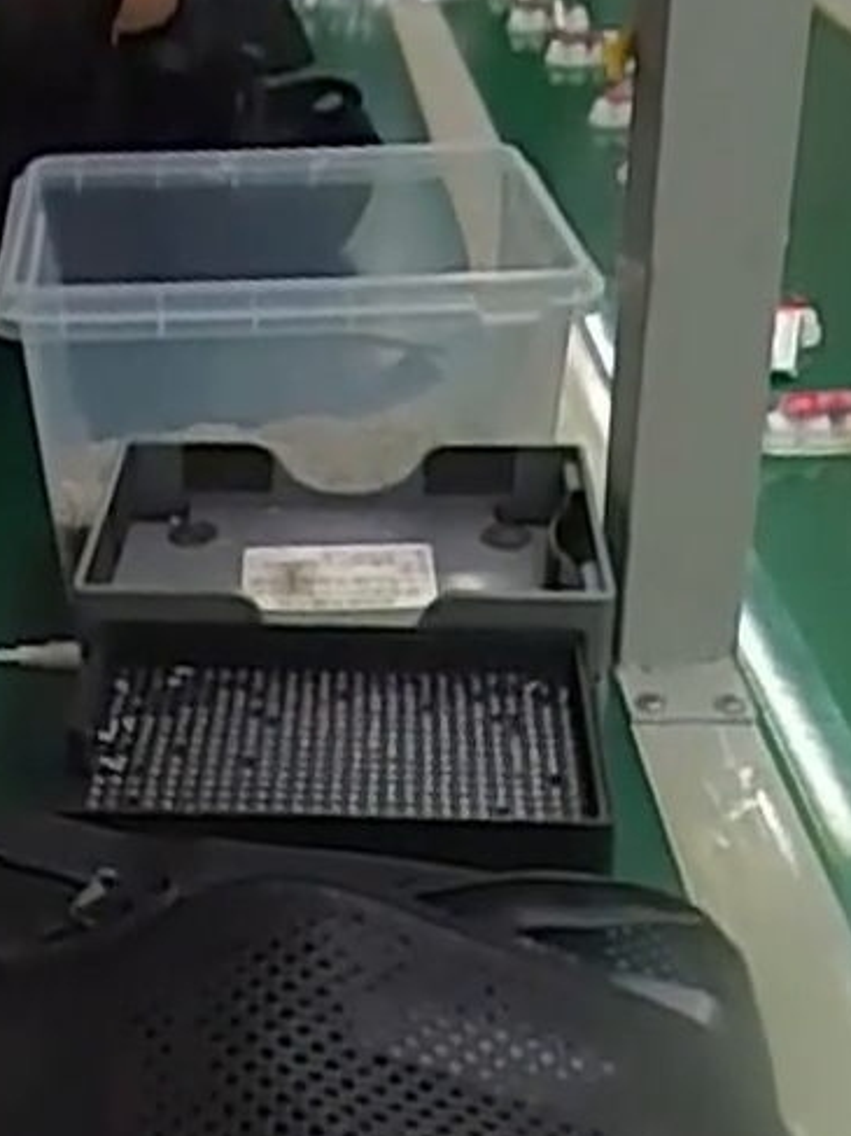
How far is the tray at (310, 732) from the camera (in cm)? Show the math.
Edge pixels: (72, 736), (603, 756)
Physical size: about 13.9 cm
Apparent size = sqrt((603 - 72)^2 + (756 - 736)^2) = 531 px
Focal length: about 1800 px
Distance = focal length * physical size / apparent size = 1800 * 13.9 / 531 = 47.1 cm
